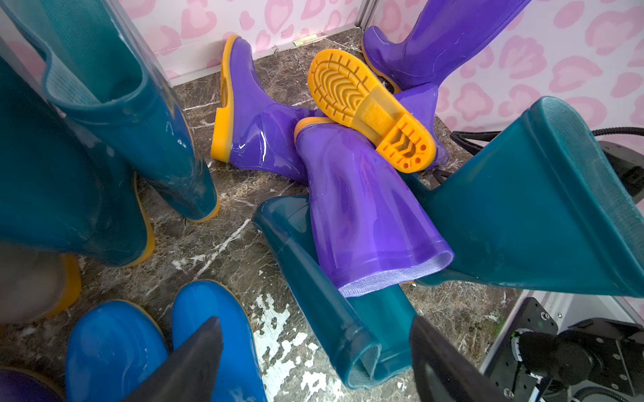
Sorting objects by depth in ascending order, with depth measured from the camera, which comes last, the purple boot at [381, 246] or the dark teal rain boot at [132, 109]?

the purple boot

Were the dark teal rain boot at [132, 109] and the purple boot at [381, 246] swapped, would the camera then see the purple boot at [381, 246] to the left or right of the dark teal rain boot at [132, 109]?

left

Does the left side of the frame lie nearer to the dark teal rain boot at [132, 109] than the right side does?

yes

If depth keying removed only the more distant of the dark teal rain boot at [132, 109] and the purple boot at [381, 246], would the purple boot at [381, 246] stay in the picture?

no

